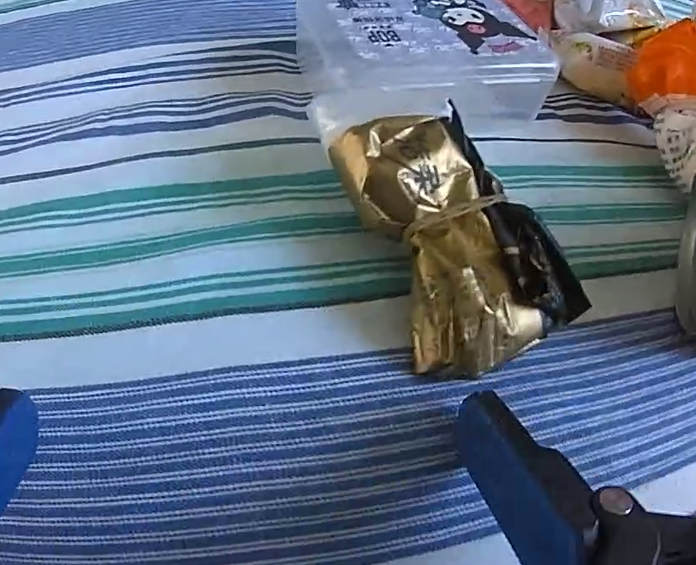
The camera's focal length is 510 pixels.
Taking depth into account, pixel [462, 181] and pixel [195, 252] are 76mm apart.
Relative to the camera, pixel [612, 257] sits at a depth of 160mm.
Of pixel [572, 339] and pixel [235, 30], the one with the larger depth is pixel [235, 30].
Comparing how far pixel [331, 216] and pixel [462, 181] are from the camera, the nearer is pixel [462, 181].
